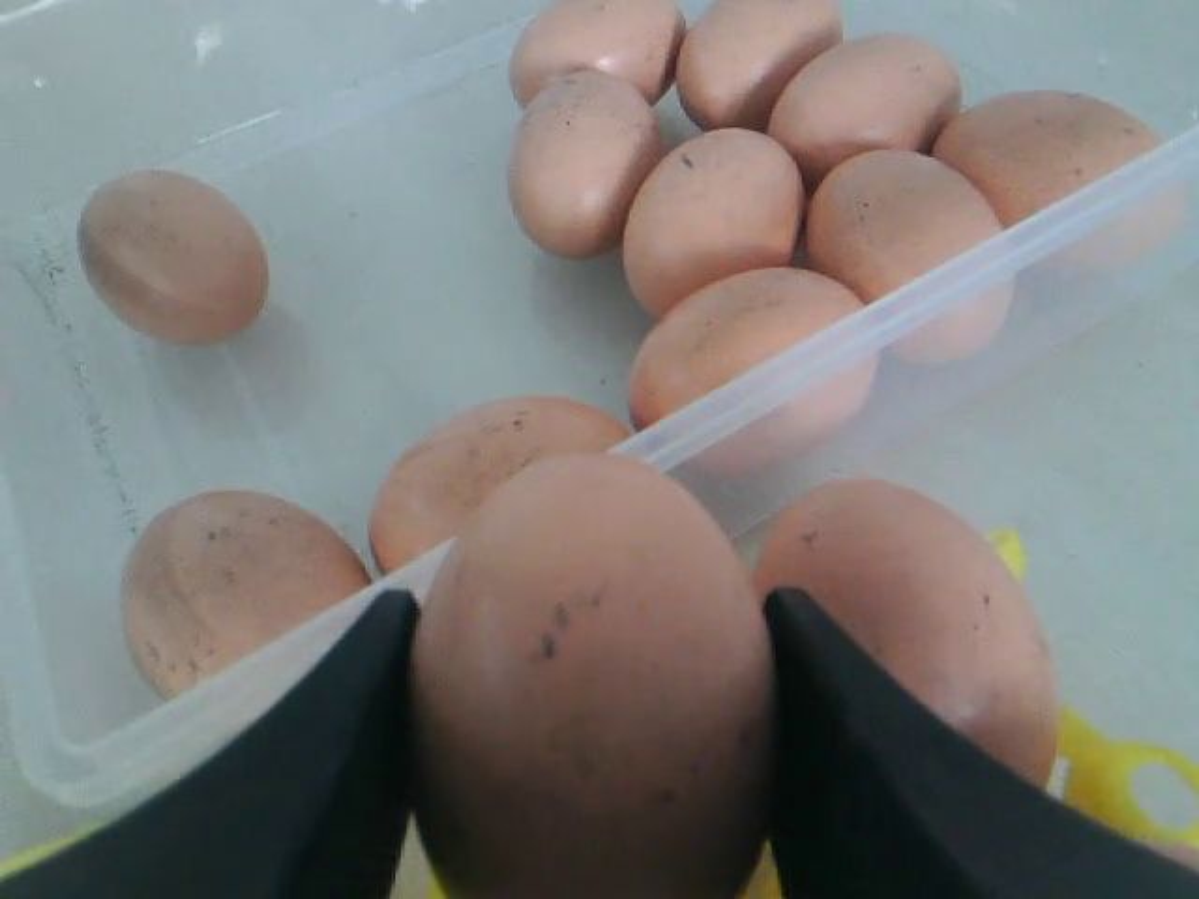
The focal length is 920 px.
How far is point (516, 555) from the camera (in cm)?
9.2
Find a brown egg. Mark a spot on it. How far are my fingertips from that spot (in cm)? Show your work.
Where the fingertips would meet: pixel (592, 657), depth ~ 12.0 cm
Brown egg: pixel (592, 682), depth ~ 8.5 cm
Ahead = object depth - fingertip depth = 8.5 - 12.0 = -3.5 cm
Right of the fingertips ~ 0.0 cm
Down from the fingertips ~ -0.7 cm
Straight-line distance = sqrt(ahead**2 + right**2 + down**2) = sqrt((-3.5)**2 + 0.0**2 + (-0.7)**2) = 3.6 cm
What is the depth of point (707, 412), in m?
0.162
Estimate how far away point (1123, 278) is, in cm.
23.9
